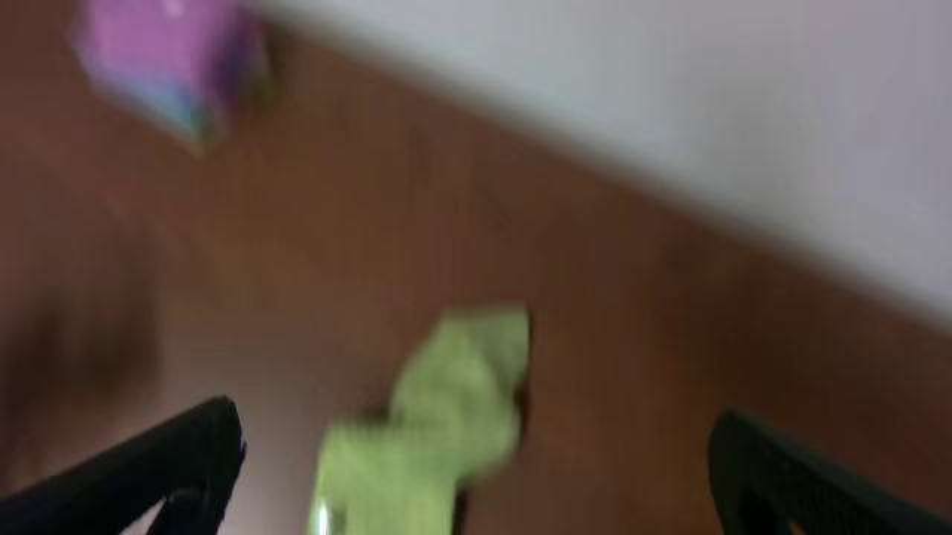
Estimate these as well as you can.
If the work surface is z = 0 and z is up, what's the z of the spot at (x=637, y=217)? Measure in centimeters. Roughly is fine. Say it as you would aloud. zero centimetres
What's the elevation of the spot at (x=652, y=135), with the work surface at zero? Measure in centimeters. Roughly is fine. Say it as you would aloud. six centimetres
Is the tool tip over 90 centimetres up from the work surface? no
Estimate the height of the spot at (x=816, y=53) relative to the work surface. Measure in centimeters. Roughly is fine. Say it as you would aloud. twenty-two centimetres
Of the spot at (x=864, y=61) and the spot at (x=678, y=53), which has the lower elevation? the spot at (x=678, y=53)
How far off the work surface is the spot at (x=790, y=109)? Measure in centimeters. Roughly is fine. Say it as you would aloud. sixteen centimetres
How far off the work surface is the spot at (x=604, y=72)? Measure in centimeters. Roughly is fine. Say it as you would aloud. twelve centimetres
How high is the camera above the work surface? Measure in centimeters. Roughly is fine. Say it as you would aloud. fifty-one centimetres
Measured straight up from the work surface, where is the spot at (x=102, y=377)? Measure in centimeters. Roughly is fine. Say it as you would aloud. zero centimetres
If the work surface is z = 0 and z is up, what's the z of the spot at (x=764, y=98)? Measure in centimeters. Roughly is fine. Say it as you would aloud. sixteen centimetres
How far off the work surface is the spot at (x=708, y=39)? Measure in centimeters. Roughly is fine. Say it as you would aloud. nineteen centimetres
